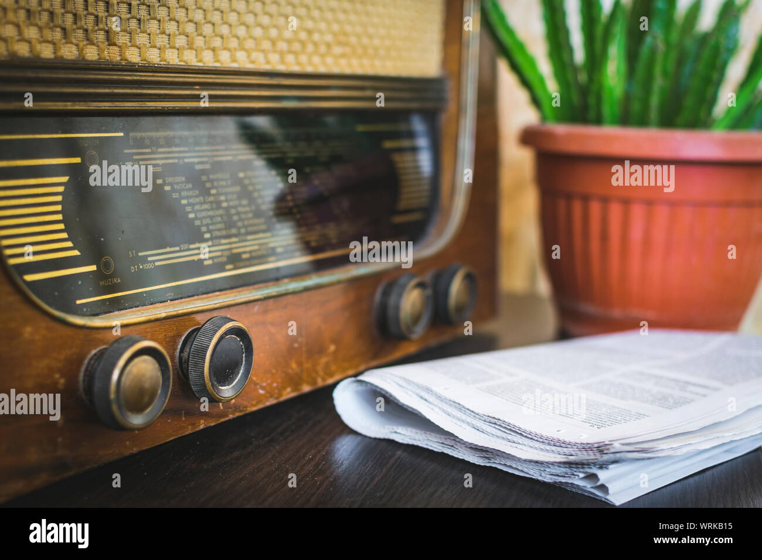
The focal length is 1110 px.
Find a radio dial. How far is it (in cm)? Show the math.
Location: (128, 382)
Edge pixels: (109, 427), (147, 340)
Size in pixels = sqrt((147 - 109)^2 + (427 - 340)^2) = 95 px
Physical size: about 4.0 cm
Distance = focal length * physical size / size in pixels = 1110 * 4.0 / 95 = 46.7 cm
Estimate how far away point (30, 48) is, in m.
0.457
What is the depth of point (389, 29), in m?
0.606
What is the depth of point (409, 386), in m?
0.517
